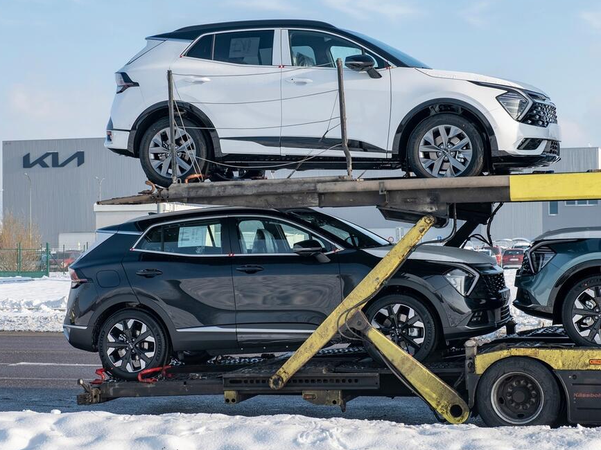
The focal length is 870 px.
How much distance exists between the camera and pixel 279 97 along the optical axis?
8133 millimetres

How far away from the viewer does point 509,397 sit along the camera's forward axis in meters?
7.23

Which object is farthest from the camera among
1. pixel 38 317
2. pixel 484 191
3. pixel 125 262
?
pixel 38 317

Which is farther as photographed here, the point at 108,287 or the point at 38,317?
the point at 38,317

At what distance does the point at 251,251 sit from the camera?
27.0 feet

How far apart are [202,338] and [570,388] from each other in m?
3.33

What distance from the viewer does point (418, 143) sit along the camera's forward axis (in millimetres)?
7840

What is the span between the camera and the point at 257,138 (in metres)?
8.18

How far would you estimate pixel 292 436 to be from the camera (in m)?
6.40

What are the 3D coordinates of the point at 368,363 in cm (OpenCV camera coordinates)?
(63, 128, 799)

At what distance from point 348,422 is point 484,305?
1875mm

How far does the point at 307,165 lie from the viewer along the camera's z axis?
8.17 meters

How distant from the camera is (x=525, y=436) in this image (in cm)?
641

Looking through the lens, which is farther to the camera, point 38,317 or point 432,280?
point 38,317

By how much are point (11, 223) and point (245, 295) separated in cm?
5429

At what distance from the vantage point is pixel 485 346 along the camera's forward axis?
770 cm

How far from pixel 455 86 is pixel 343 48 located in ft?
3.83

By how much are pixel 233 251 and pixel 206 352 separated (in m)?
1.21

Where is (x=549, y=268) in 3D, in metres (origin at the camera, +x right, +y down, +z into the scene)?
(2.15, 0.38, 7.47)

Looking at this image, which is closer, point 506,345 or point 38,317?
point 506,345

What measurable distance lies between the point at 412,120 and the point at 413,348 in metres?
2.08

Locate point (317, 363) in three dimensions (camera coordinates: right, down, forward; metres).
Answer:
(0.16, 1.28, 7.98)

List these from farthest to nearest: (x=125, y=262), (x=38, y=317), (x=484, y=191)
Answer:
(x=38, y=317) > (x=125, y=262) > (x=484, y=191)
